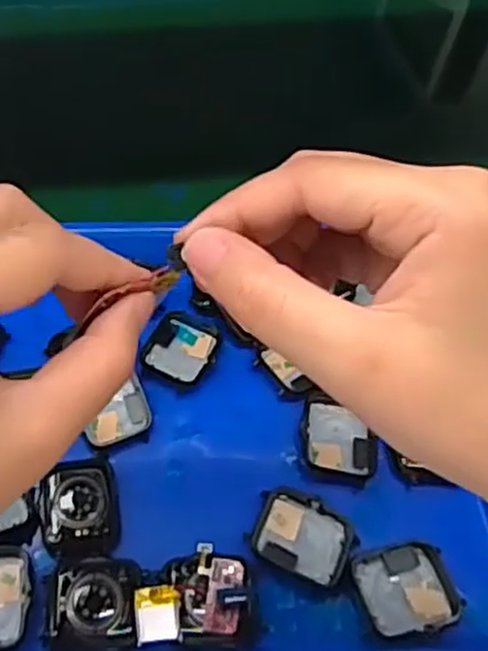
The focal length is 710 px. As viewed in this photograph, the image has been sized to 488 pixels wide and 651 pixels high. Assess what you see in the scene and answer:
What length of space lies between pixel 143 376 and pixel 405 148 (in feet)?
5.512

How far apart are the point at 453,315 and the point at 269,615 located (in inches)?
8.33

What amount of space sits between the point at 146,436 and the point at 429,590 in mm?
146

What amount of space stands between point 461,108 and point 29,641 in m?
1.702

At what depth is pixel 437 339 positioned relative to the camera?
18.2 cm

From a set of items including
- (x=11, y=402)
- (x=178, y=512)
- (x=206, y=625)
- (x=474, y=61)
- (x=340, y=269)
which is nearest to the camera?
(x=11, y=402)

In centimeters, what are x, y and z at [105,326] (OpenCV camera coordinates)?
(-3.8, 0.0, 19.6)

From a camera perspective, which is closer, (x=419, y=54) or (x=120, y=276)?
(x=120, y=276)

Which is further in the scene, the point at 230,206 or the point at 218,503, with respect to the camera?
the point at 218,503

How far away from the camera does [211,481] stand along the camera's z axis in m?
0.372

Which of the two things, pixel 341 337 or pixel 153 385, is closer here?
pixel 341 337

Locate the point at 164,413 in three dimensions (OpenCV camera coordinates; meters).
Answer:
(-0.043, 0.045, 0.388)

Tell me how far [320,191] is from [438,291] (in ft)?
0.125

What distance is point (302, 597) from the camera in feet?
1.151

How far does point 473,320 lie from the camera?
0.181 meters

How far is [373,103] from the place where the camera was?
6.207 ft

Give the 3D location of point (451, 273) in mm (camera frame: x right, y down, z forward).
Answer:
(49, -14, 181)

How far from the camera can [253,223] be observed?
201 mm

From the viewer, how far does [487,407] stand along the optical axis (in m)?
0.185

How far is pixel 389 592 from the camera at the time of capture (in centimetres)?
35.7

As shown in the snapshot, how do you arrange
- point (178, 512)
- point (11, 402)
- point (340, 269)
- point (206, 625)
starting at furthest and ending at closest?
point (178, 512) > point (206, 625) > point (340, 269) > point (11, 402)

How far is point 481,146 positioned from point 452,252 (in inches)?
68.19

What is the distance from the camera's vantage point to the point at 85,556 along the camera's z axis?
34.1cm
